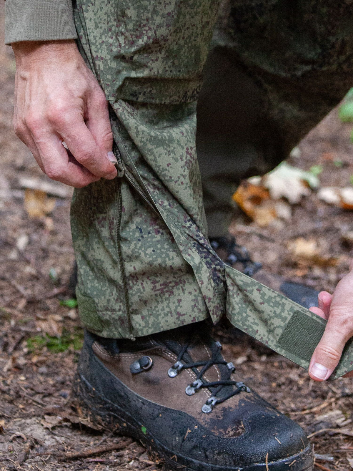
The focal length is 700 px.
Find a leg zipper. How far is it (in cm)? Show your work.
Position in the image: (119, 255)
Endpoints: (115, 178), (132, 339)
Size in pixels = √((132 - 115)² + (339 - 178)²) = 162 px
Physical size ≈ 14.4 cm
Distance = focal length · physical size / size in pixels = 700 · 14.4 / 162 = 62.2 cm
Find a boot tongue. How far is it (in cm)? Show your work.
Position in the image: (197, 351)
Endpoints: (173, 329), (234, 386)
Size in pixels = √((234 - 173)² + (386 - 329)²) = 83 px
Physical size ≈ 7.8 cm
Distance = focal length · physical size / size in pixels = 700 · 7.8 / 83 = 65.8 cm
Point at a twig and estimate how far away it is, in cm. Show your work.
Position in the image: (94, 451)
Endpoints: (38, 453), (131, 442)
Size in pixels = √((131 - 38)² + (453 - 442)²) = 94 px
Physical size ≈ 8.6 cm
Distance = focal length · physical size / size in pixels = 700 · 8.6 / 94 = 64.0 cm
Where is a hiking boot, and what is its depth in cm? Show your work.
Position in the image: (261, 274)
Endpoints: (210, 240), (316, 306)
Size in pixels = √((316 - 210)² + (306 - 240)²) = 125 px
Physical size ≈ 15.9 cm
Distance = focal length · physical size / size in pixels = 700 · 15.9 / 125 = 89.0 cm
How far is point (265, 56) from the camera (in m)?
0.797
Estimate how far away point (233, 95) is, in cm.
83.0
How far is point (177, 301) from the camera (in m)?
0.621
